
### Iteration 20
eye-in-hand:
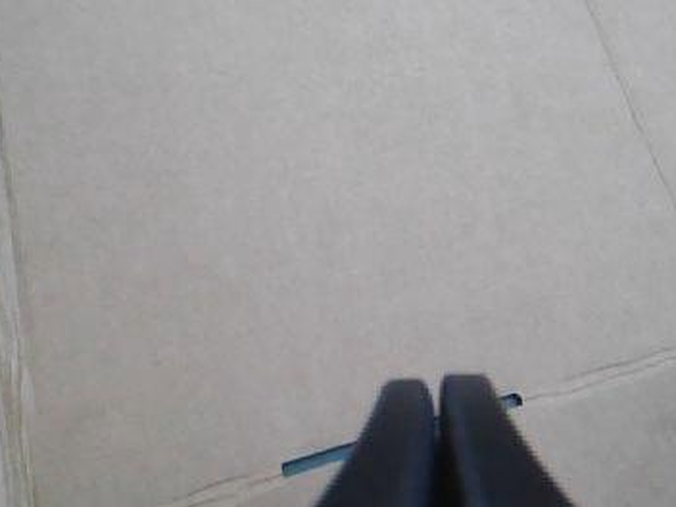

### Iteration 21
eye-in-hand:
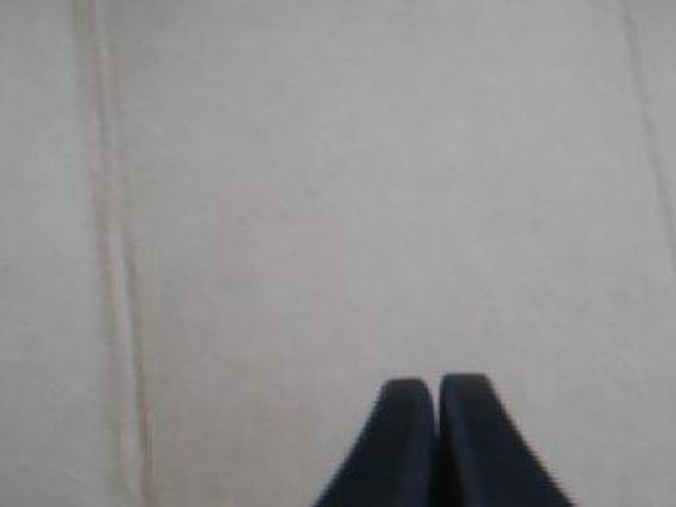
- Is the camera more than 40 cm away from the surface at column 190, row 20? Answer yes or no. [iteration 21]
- no
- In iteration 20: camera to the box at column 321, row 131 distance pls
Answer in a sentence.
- The photo places the box at column 321, row 131 at a depth of 25.4 cm.
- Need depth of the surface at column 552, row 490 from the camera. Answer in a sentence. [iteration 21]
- The camera depth at the surface at column 552, row 490 is 8.8 cm.
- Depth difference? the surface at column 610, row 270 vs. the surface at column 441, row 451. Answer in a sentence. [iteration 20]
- From the viewpoint, the surface at column 610, row 270 is farther than the surface at column 441, row 451 by approximately 14.2 cm.
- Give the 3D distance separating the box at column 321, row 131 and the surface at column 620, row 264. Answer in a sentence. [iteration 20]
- The distance of the box at column 321, row 131 from the surface at column 620, row 264 is about 8.7 cm.
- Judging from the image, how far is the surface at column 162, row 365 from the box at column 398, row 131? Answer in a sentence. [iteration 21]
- Taking depth into account, the surface at column 162, row 365 and the box at column 398, row 131 are 10.0 cm apart.
